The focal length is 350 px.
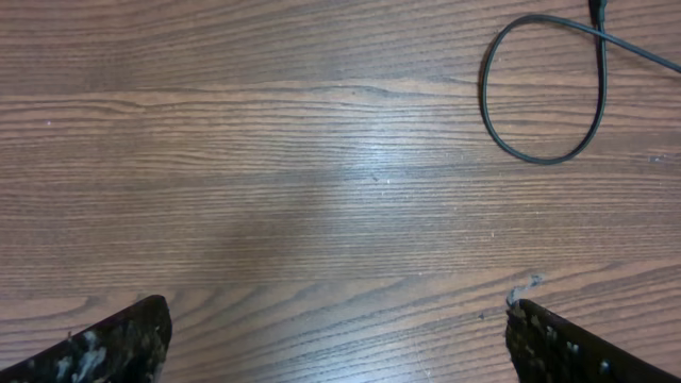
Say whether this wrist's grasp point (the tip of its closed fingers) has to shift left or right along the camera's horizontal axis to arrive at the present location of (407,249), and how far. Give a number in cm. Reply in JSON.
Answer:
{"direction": "right", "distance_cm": 5.5}

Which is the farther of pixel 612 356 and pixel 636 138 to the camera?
pixel 636 138

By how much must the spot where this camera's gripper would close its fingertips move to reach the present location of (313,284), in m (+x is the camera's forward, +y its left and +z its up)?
(0.186, 0.022, -0.041)

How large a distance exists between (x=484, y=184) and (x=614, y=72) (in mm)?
149

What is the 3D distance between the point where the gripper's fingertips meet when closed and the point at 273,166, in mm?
200

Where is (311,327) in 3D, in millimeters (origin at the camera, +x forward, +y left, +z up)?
(281, 25, -110)

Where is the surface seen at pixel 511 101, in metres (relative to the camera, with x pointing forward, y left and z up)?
(0.288, -0.142, 0.076)

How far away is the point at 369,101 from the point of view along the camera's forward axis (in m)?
0.283

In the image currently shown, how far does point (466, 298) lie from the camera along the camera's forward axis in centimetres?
28.7

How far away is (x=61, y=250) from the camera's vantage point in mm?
272

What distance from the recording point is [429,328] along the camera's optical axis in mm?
285

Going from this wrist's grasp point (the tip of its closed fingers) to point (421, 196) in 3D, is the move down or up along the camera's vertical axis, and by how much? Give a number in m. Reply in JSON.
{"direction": "up", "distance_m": 0.030}

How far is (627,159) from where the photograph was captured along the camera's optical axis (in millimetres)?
293

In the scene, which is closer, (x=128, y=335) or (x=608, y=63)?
(x=128, y=335)

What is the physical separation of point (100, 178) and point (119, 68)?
0.292 ft

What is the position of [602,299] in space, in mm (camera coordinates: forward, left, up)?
(292, -223, -91)

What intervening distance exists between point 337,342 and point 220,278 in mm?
108

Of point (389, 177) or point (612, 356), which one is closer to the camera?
point (612, 356)

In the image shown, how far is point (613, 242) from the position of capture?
29.2cm

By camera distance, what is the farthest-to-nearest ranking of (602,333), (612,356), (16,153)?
(602,333)
(16,153)
(612,356)

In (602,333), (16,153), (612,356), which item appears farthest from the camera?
(602,333)

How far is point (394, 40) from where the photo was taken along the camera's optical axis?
11.18 inches

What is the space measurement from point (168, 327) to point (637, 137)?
371mm

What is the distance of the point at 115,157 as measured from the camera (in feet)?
0.899

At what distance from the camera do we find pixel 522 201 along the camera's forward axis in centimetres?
28.9

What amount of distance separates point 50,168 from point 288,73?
204 millimetres

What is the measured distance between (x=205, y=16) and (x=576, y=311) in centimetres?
39.3
